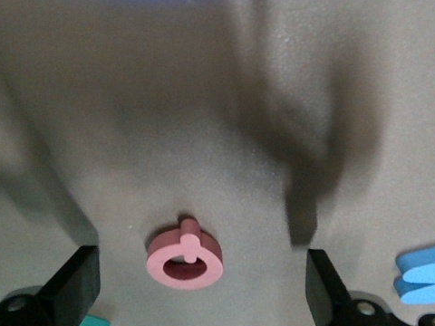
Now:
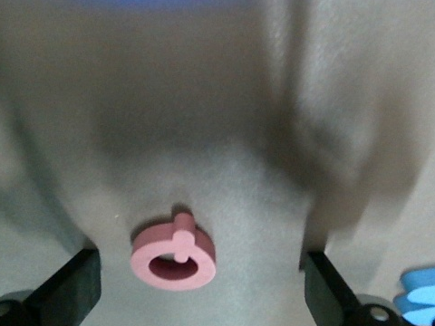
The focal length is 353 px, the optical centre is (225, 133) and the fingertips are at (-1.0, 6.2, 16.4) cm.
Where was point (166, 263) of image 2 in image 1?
[178, 265]
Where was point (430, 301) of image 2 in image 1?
[425, 280]
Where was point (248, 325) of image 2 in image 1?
[259, 317]
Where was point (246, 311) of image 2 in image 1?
[256, 303]
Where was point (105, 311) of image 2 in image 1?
[130, 313]
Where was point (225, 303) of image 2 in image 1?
[236, 298]
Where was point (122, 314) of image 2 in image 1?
[145, 314]
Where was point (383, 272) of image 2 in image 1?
[378, 256]
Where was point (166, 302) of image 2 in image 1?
[182, 301]
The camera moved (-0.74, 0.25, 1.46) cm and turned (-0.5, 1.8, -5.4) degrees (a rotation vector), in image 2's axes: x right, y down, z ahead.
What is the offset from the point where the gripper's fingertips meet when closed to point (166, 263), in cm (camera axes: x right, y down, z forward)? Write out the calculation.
In image 1: (178, 265)
Lens distortion: small
Without the rotation = (178, 265) rotated by (0.5, -1.8, 5.4) degrees = (155, 257)
Shift in x = 155 − 166 = -11 px
Pixels from centre = 155 − 225 = -70 px
Depth = (focal length × move right − pixels from centre × move ahead) / shift = (353 × (-0.74) − (-70) × 1.46) / (-11) = (-261.22 − (-102.2)) / (-11) = -159.02 / (-11) = 14.5 cm
Right of the camera = (x − centre x) × depth / focal length = (166 − 225) × 14.5 / 353 = -2.4 cm
Down from the camera = (y − centre y) × depth / focal length = (263 − 133) × 14.5 / 353 = 5.3 cm
From the fingertips = (right, down, depth) − fingertips = (-2.4, 5.3, 14.5) − (-1.0, 6.2, 16.4) = (-1.4, -0.9, -1.9) cm
Would closing now pinch that exact spot? maybe
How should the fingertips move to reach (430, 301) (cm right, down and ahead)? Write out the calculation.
In image 1: (425, 280)
Lens distortion: small
Without the rotation = (425, 280) rotated by (0.5, -1.8, 5.4) degrees = (396, 291)
Shift in x = 396 − 430 = -34 px
Pixels from centre = 396 − 225 = 171 px
Depth = (focal length × move right − pixels from centre × move ahead) / shift = (353 × (-0.74) − 171 × 1.46) / (-34) = (-261.22 − 249.66) / (-34) = -510.88 / (-34) = 15.0 cm
Right of the camera = (x − centre x) × depth / focal length = (430 − 225) × 15.0 / 353 = 8.7 cm
Down from the camera = (y − centre y) × depth / focal length = (301 − 133) × 15.0 / 353 = 7.1 cm
From the fingertips = (right, down, depth) − fingertips = (8.7, 7.1, 15.0) − (-1.0, 6.2, 16.4) = (9.7, 0.9, -1.4) cm
Would closing now pinch that exact spot? no
